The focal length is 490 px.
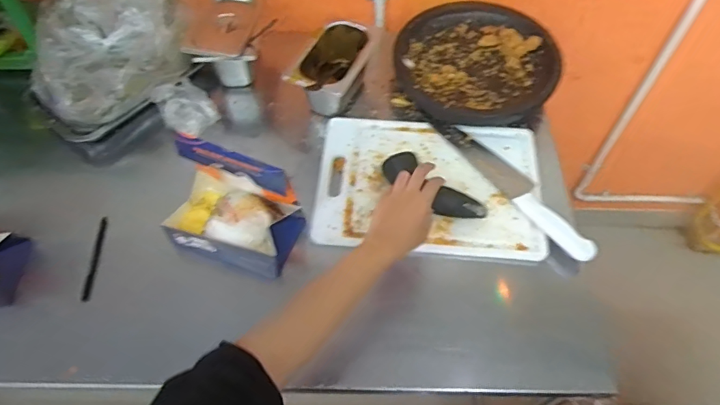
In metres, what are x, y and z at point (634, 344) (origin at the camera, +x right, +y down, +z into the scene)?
(0.976, 0.506, 1.759)

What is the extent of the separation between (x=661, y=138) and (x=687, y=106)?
0.382ft

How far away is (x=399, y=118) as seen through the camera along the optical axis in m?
0.894

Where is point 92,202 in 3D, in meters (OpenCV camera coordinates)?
(-0.477, -0.001, 0.882)

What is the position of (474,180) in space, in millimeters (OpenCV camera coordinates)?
(182, -36, 787)

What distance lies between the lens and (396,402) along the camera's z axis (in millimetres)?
1341

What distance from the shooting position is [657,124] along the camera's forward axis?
124.2 cm

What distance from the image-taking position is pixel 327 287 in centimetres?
52.4

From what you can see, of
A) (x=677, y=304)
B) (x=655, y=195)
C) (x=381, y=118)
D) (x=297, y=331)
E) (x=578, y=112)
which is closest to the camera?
(x=297, y=331)

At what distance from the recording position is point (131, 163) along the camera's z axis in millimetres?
899

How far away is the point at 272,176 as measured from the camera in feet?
2.119

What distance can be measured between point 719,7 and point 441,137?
665 mm

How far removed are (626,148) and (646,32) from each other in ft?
1.221

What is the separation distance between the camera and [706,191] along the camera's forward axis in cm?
143.5

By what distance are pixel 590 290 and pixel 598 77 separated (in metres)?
0.973

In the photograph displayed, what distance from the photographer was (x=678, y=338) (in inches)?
66.48

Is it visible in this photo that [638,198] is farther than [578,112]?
Yes

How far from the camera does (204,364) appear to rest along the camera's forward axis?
0.432 meters

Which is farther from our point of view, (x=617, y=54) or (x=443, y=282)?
(x=443, y=282)

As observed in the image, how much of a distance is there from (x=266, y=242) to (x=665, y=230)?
5.175 feet

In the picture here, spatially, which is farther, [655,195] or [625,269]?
[625,269]

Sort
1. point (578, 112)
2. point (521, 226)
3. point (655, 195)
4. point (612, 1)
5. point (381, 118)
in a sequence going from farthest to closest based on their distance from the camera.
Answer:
point (655, 195) → point (578, 112) → point (612, 1) → point (381, 118) → point (521, 226)

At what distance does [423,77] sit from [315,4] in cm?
32.9
